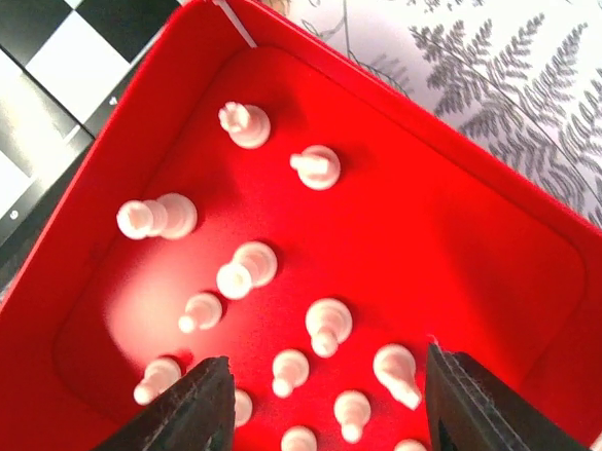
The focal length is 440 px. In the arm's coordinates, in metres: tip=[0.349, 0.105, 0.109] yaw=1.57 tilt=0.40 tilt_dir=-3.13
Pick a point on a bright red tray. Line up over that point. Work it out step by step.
Bright red tray: at (467, 189)
Spot straight below the gripper: (342, 291)
Error right in the image ≈ 0.053 m
Error up in the image ≈ 0.043 m
Image right, in the arm's axes = (cos(yaw), sin(yaw)) = (cos(1.57), sin(1.57)) = (0.001, 1.000)
Image up, in the arm's axes = (-sin(yaw), cos(yaw)) = (-1.000, 0.001)
Move = error right × image right + error up × image up = 0.053 × (0.001, 1.000) + 0.043 × (-1.000, 0.001) = (-0.043, 0.053) m
Goal = tip + move = (0.349, 0.105) + (-0.043, 0.053) = (0.306, 0.158) m
Length of the move = √((-0.043)² + 0.053²) = 0.068 m
Lined up to begin with (within 0.02 m)? 0.068 ≥ 0.02, so no
